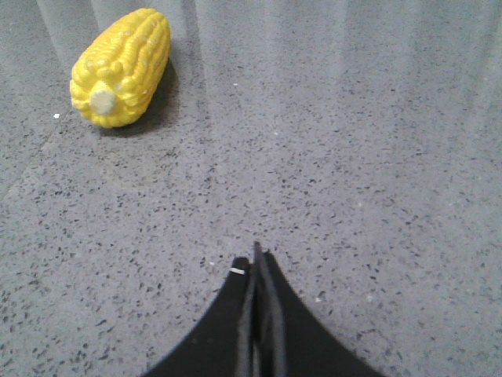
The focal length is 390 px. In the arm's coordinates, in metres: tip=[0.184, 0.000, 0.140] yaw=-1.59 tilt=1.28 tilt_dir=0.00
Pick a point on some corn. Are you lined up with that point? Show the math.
Corn: pixel (118, 74)
Going straight down, the gripper lands at: (266, 346)
Gap right in the picture ≈ -0.078 m
Gap up in the picture ≈ 0.147 m
Picture right, in the arm's axes = (cos(yaw), sin(yaw)) = (cos(-1.59), sin(-1.59)) = (-0.019, -1.000)
Picture up, in the arm's axes = (-sin(yaw), cos(yaw)) = (1.000, -0.019)
Move = gap right × picture right + gap up × picture up = -0.078 × (-0.019, -1.000) + 0.147 × (1.000, -0.019) = (0.148, 0.075) m
New position = tip + move = (0.184, 0.000) + (0.148, 0.075) = (0.332, 0.075) m
Length of the move = √(0.148² + 0.075²) = 0.166 m
Lined up (within 0.02 m)? 0.166 ≥ 0.02, so no
